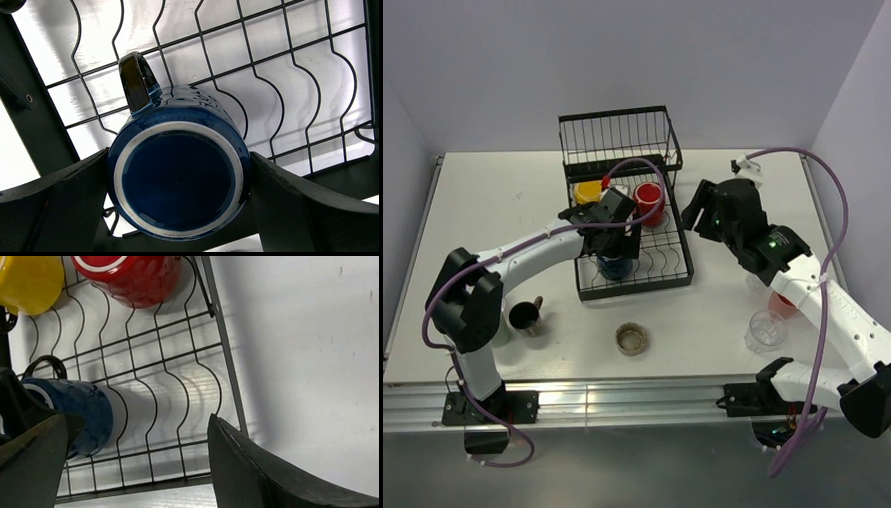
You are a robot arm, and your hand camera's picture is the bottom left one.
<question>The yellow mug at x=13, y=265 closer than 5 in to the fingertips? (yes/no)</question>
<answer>No.</answer>
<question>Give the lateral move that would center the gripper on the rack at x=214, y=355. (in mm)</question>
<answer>Should be 74 mm right.</answer>
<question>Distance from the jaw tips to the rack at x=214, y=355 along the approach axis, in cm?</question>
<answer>About 18.1 cm, forward only.</answer>
